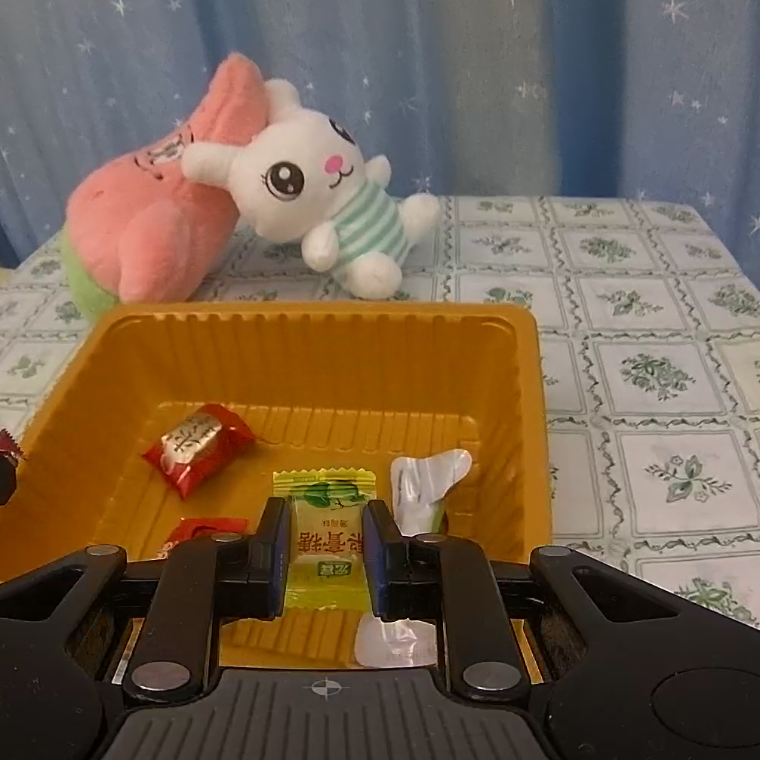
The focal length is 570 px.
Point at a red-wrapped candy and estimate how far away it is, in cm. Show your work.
Pixel: (211, 436)
Edge pixels: (164, 475), (237, 415)
Apparent size = sqrt((237 - 164)^2 + (475 - 415)^2) = 94 px
Actual size: about 5.6 cm
Depth = focal length * actual size / apparent size = 570 * 5.6 / 94 = 34.0 cm
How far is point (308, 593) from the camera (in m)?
0.132
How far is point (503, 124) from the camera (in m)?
0.523
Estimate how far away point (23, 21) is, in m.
0.734
